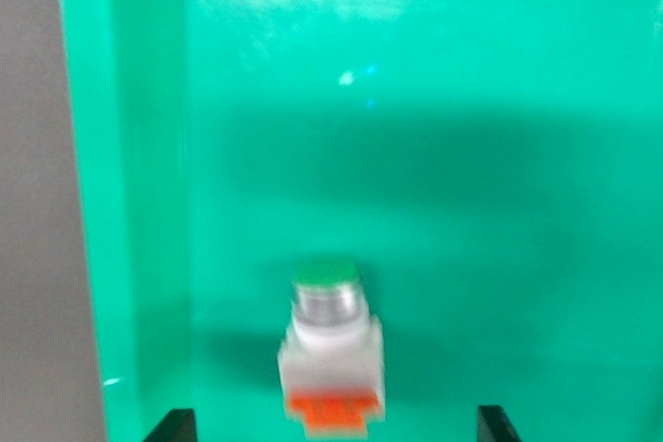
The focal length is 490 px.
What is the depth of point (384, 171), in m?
0.177
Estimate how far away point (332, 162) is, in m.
0.176
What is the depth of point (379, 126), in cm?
17.1
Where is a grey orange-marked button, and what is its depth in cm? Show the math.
Pixel: (331, 345)
Edge pixels: (279, 351), (383, 351)
Size in the image = 383 − 279 = 104 px
Real size ≈ 4.0 cm
Depth = focal length × real size / size in the image = 490 × 4.0 / 104 = 18.8 cm
